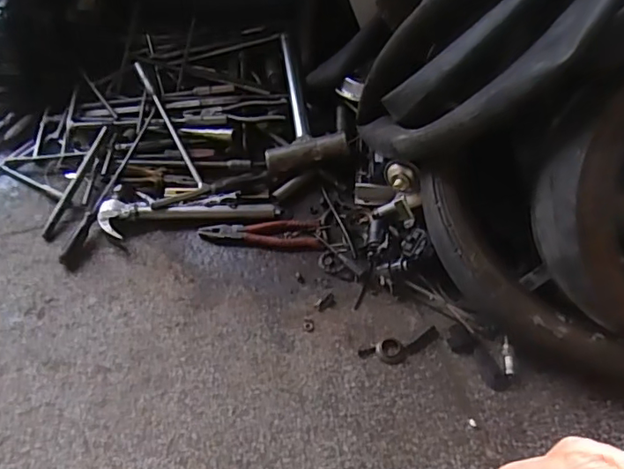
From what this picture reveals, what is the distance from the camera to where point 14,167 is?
1.00m

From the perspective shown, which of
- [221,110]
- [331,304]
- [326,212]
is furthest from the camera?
[221,110]

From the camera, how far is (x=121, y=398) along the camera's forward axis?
0.73 meters

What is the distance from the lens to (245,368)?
29.76 inches

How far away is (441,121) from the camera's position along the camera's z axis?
2.273 ft

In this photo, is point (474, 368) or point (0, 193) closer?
point (474, 368)

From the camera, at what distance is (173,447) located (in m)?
0.69

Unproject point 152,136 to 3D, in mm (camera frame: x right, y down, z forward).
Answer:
(-296, -182, 1009)

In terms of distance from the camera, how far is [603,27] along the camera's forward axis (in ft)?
1.85

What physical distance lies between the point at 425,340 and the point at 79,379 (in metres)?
0.48

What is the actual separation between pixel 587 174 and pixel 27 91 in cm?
103.6

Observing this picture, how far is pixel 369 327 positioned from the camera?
2.615 feet

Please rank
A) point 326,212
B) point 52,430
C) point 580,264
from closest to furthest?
point 580,264
point 52,430
point 326,212

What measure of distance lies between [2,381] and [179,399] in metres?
0.25

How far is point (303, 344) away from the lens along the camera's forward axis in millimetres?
780

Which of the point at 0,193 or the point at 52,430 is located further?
the point at 0,193

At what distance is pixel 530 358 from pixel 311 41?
0.72 meters

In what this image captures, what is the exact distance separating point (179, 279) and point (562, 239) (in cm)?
54.8

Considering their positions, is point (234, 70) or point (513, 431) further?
point (234, 70)

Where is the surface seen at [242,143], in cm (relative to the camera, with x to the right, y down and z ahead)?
(-12.9, -17.1, 101.9)

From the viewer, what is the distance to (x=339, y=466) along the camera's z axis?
673 millimetres

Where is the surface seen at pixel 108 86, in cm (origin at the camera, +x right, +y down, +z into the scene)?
(-40.6, -29.5, 108.9)
